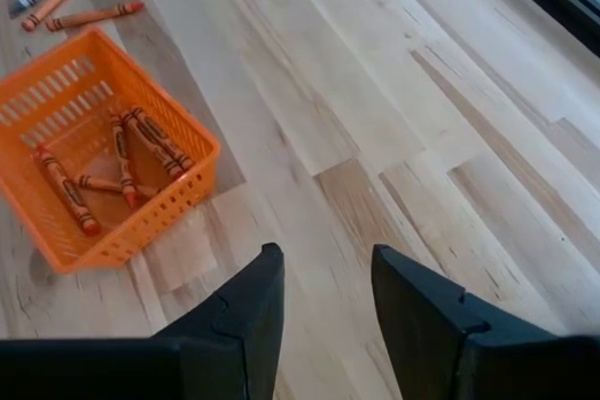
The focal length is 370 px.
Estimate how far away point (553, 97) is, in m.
0.304
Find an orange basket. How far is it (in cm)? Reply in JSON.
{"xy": [45, 108], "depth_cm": 27.6}
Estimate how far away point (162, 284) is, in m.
0.249
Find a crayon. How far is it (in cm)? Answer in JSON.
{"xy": [70, 198], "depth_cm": 26.6}
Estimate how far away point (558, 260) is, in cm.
24.9
